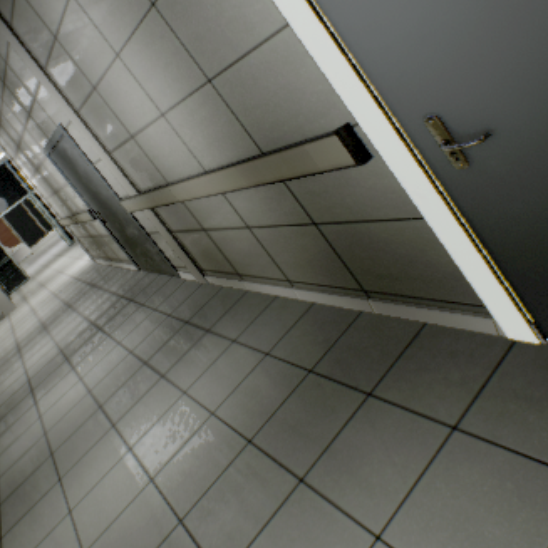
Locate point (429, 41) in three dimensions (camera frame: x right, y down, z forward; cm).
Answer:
(48, -72, 163)

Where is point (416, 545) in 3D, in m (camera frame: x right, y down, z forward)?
(0.45, 0.87, 2.07)

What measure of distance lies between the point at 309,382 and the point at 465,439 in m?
1.01

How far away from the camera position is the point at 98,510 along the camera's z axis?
3392 millimetres

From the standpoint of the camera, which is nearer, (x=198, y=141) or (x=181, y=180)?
(x=198, y=141)

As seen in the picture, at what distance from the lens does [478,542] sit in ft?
6.42

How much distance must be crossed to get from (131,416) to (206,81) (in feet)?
8.49

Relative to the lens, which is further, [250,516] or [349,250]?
[349,250]

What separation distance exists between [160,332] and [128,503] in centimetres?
205

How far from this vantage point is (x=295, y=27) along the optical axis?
193cm

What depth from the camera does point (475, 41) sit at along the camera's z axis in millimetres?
1532

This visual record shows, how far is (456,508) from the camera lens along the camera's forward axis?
2083 millimetres

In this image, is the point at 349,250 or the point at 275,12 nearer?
the point at 275,12

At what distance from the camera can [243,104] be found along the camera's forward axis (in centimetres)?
263

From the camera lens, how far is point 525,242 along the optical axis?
2.03 meters

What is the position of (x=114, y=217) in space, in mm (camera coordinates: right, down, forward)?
(-2006, -719, 6506)

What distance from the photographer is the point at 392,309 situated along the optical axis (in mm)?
3088

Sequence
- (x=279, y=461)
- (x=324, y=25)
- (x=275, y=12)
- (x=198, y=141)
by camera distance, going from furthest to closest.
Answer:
(x=198, y=141) → (x=279, y=461) → (x=275, y=12) → (x=324, y=25)

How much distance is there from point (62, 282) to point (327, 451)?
386 inches

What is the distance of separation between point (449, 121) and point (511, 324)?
1002mm

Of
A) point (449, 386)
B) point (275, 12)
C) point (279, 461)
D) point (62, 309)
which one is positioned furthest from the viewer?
point (62, 309)

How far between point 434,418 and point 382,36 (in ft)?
5.06

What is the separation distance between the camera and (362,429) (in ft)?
8.60
